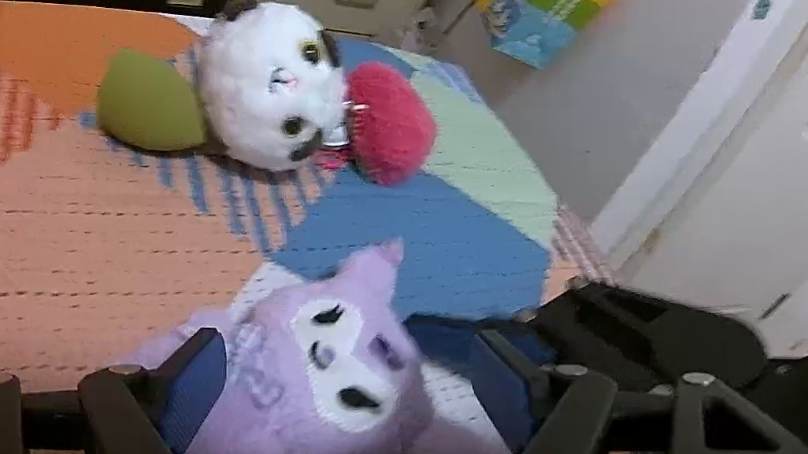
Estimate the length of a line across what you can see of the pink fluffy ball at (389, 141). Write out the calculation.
True span ≈ 6.3 cm
Edge pixels: (387, 185), (394, 69)
Apparent span = √((394 - 387)² + (185 - 69)²) = 116 px
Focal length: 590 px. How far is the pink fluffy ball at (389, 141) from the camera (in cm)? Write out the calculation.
Distance = focal length × true span / apparent span = 590 × 6.3 / 116 = 32.0 cm
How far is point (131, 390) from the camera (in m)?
0.102
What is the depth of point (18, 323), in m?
0.179
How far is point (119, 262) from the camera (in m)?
0.215
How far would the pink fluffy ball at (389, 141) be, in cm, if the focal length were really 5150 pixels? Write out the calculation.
Distance = focal length × true span / apparent span = 5150 × 6.3 / 116 = 279.7 cm
